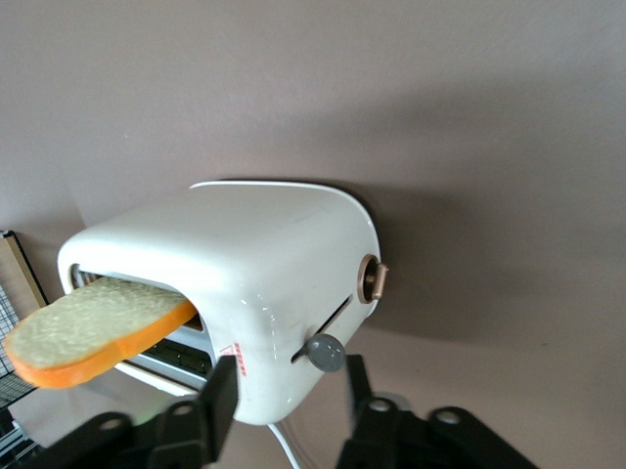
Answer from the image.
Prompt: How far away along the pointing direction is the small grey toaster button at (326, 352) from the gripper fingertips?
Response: 6 cm.

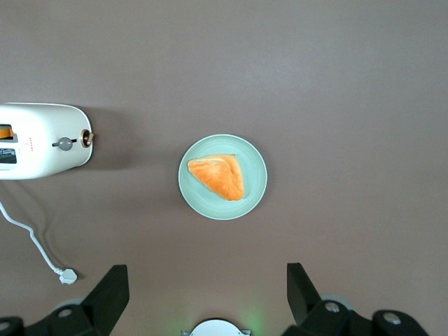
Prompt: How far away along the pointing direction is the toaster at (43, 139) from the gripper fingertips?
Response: 31 cm.

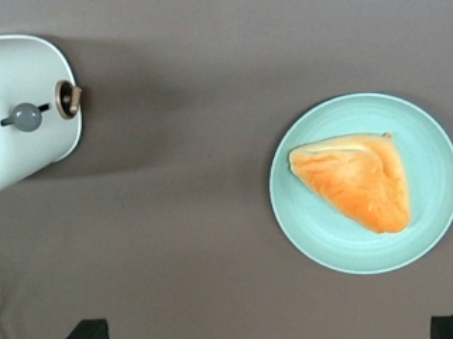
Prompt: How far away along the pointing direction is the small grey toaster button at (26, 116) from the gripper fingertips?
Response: 29 cm.

